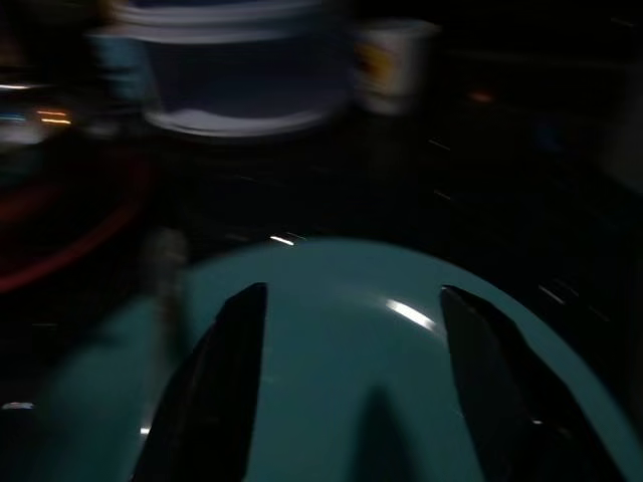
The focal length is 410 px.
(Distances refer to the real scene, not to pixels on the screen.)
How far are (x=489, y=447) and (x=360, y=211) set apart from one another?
0.685 ft

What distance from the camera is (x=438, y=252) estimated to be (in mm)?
235

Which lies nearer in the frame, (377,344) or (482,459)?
(482,459)

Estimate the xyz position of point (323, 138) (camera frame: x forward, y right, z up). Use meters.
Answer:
(0.393, 0.003, 0.092)

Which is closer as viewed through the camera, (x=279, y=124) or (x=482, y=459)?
(x=482, y=459)

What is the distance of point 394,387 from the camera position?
163 mm

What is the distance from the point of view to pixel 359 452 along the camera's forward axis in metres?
0.141

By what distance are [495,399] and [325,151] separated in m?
0.309

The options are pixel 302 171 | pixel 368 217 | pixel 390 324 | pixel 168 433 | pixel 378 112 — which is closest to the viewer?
pixel 168 433

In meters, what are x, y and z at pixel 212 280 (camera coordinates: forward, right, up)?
(0.205, -0.054, -0.024)

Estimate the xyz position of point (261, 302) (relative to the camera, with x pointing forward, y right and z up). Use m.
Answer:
(0.099, -0.014, -0.017)

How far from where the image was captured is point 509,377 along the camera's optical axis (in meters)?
0.074

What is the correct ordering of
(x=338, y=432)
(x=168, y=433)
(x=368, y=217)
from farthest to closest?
(x=368, y=217)
(x=338, y=432)
(x=168, y=433)

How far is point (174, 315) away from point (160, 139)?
0.268 m

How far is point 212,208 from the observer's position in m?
0.290

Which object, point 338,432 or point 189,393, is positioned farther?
point 338,432

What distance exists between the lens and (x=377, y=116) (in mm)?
428

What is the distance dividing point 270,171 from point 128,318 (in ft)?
0.610

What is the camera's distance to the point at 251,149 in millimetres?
379

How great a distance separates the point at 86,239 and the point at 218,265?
0.310 feet

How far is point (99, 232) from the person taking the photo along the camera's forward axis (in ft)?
0.824

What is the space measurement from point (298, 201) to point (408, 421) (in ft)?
0.586

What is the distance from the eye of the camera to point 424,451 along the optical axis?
14.0cm
